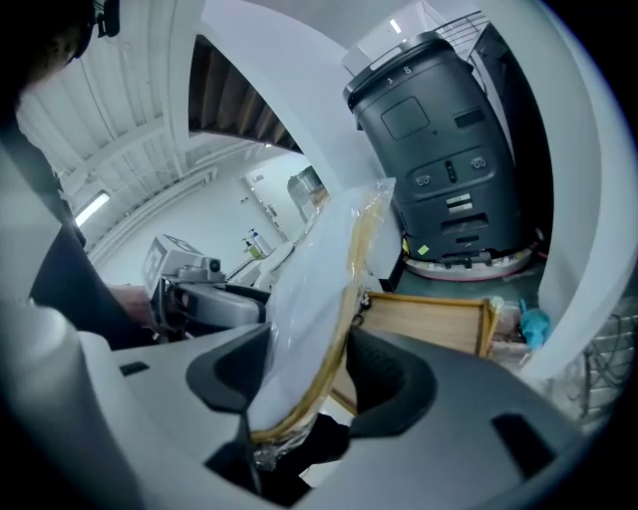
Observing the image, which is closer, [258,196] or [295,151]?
[295,151]

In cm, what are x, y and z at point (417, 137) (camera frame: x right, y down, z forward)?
(39.3, -43.7, 41.1)

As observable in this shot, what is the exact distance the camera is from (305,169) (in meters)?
1.80

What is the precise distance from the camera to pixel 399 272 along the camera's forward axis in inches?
34.92

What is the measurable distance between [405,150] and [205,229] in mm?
3303

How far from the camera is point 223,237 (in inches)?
111.11

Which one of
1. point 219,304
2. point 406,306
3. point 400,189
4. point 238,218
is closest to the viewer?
point 219,304

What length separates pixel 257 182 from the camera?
3239 mm

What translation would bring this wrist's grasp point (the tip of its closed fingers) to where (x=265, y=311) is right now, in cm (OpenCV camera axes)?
(-3.1, -0.6, 1.1)

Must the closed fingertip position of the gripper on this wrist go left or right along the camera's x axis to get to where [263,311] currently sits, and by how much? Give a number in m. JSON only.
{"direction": "left", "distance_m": 0.032}

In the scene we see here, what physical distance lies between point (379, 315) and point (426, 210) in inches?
20.34

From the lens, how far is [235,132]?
168.5cm

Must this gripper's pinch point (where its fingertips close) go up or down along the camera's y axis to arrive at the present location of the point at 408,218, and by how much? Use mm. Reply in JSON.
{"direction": "up", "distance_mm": 231}

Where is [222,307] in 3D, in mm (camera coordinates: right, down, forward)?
(-74, 44, 111)

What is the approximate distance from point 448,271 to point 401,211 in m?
0.38

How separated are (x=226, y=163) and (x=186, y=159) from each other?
1.14m

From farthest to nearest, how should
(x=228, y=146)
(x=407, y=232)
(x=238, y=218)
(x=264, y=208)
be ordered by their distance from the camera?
1. (x=264, y=208)
2. (x=238, y=218)
3. (x=228, y=146)
4. (x=407, y=232)

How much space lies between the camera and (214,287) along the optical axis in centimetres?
17.5

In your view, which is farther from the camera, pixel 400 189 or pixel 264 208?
pixel 264 208

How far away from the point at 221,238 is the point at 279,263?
2990 millimetres

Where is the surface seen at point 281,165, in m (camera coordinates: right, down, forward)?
(-0.775, -2.295, 3.528)

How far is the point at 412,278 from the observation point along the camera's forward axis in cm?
80.9

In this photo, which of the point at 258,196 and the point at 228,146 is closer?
the point at 228,146

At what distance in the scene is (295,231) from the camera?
3.61 m

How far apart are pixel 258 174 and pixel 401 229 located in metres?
3.42

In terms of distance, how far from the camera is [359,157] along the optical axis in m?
0.76

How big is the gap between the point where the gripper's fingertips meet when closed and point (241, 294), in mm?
118
